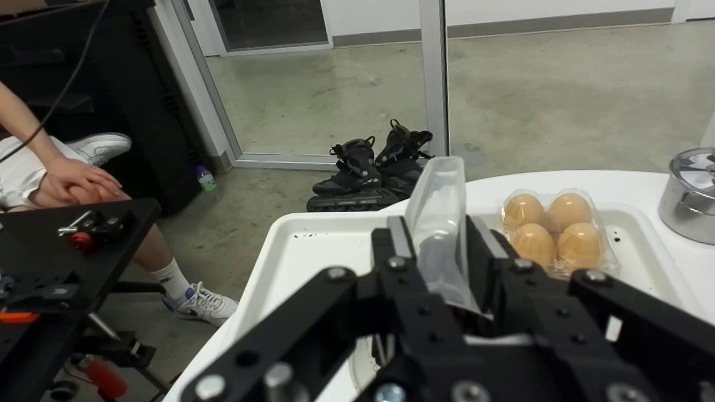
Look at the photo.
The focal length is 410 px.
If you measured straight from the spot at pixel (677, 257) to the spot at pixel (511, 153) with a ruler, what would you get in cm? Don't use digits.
One hundred fifty-seven centimetres.

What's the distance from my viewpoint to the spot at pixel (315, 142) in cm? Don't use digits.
Two hundred twenty-eight centimetres.

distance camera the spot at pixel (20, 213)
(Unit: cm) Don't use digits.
Fifty-nine centimetres.

